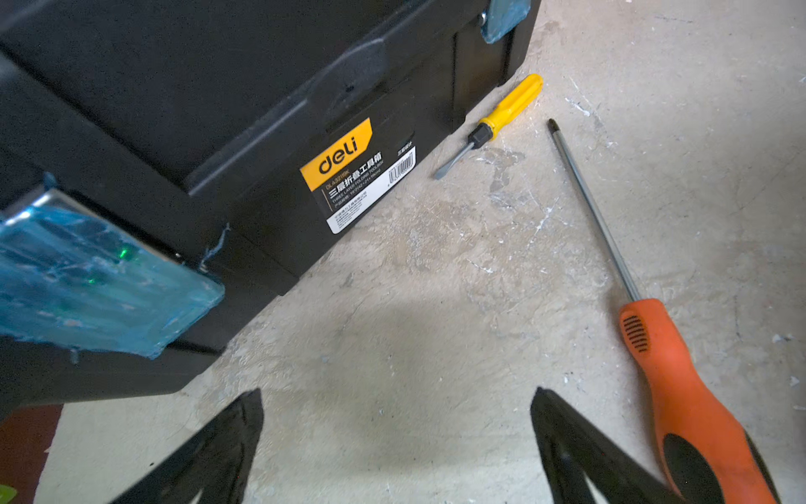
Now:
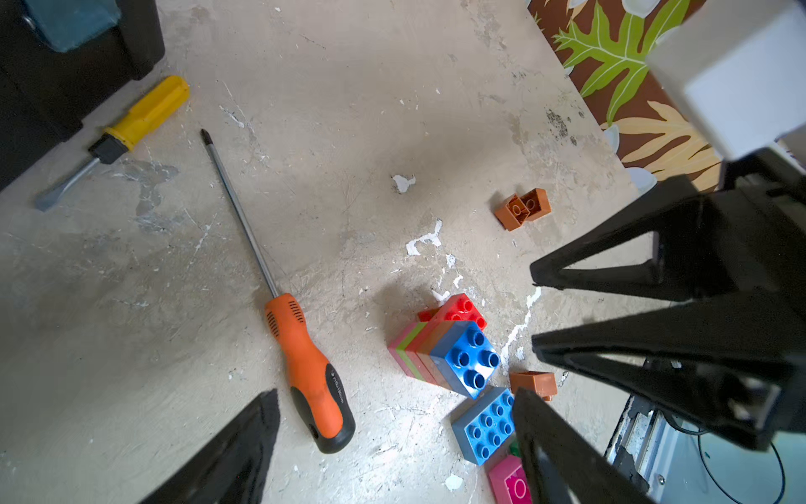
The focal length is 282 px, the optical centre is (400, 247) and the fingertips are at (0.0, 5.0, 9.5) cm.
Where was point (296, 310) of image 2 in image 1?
[673, 326]
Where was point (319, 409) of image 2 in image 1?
[739, 493]
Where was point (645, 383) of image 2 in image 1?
out of view
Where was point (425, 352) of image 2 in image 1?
out of view
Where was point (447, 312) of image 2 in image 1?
out of view
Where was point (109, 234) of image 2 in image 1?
[469, 205]
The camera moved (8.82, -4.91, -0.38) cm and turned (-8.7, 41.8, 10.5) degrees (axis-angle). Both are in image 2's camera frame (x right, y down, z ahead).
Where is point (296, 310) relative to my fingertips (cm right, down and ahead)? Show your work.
Match in image 1: (673, 326)
Lens distortion: small
Without the rotation = (673, 326) rotated by (8.7, -41.8, -10.5) degrees = (413, 244)
Parallax in x = 413 - 296 = 117 px
Pixels from centre = 413 - 400 = 13 px
Depth = (focal length × move right - pixels from centre × move ahead) / parallax = (282 × 8.82 - 13 × (-0.38)) / 117 = (2487.24 - (-4.94)) / 117 = 2492.18 / 117 = 21.3 cm
Right of the camera ≈ -7.8 cm
Down from the camera ≈ 4.4 cm
Offset = (right, down, depth) - fingertips = (-7.8, 4.4, 21.3) - (0.0, 5.0, 9.5) = (-7.8, -0.6, 11.8) cm
Between the fingers? no
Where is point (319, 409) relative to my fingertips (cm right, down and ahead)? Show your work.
Match in image 1: (739, 493)
Lens distortion: small
Without the rotation = (739, 493) rotated by (8.7, -41.8, -10.5) degrees = (451, 333)
Parallax in x = 451 - 319 = 132 px
Pixels from centre = 451 - 400 = 51 px
Depth = (focal length × move right - pixels from centre × move ahead) / parallax = (282 × 8.82 - 51 × (-0.38)) / 132 = (2487.24 - (-19.38)) / 132 = 2506.62 / 132 = 19.0 cm
Right of the camera ≈ -5.4 cm
Down from the camera ≈ 10.2 cm
Offset = (right, down, depth) - fingertips = (-5.4, 10.2, 19.0) - (0.0, 5.0, 9.5) = (-5.4, 5.2, 9.5) cm
Between the fingers? no
